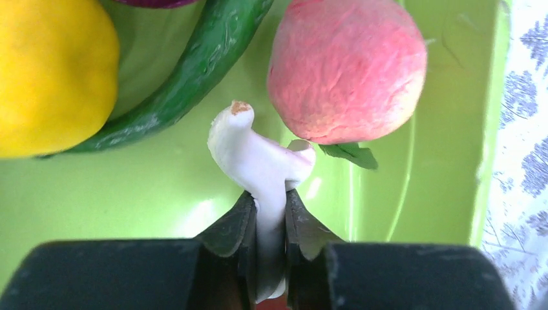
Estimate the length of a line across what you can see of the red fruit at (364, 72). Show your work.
Real size ~ 6.2 cm
Opposite edges: (269, 72), (425, 72)
Apparent size = 425 - 269 = 156 px
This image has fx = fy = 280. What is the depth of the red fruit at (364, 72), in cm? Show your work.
Distance = focal length * real size / apparent size = 280 * 6.2 / 156 = 11.1 cm
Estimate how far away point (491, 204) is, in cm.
26.2
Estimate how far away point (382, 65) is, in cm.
9.8
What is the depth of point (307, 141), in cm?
13.4
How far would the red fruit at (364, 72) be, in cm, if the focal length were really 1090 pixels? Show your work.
Distance = focal length * real size / apparent size = 1090 * 6.2 / 156 = 43.3 cm
